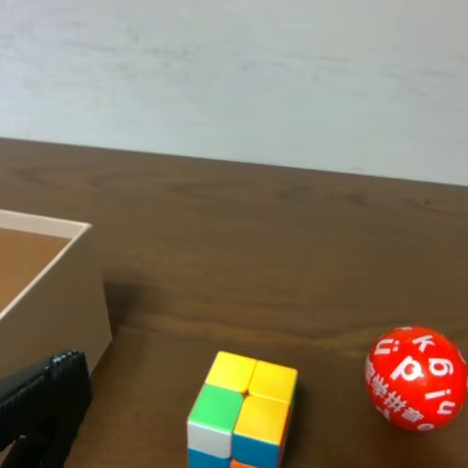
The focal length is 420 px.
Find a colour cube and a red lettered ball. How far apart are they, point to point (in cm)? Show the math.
Colour cube: pixel (241, 414), depth ≈ 21.6 cm
Red lettered ball: pixel (417, 381), depth ≈ 24.1 cm
Difference in the image plane ≈ 9.9 cm
Depth difference = 24.1 − 21.6 = 2.5 cm
Distance = √(difference in the image plane² + depth difference²) = √(9.9² + 2.5²) = 10.2 cm
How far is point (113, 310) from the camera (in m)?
0.341
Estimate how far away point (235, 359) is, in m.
0.247
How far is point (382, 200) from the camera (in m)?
0.550
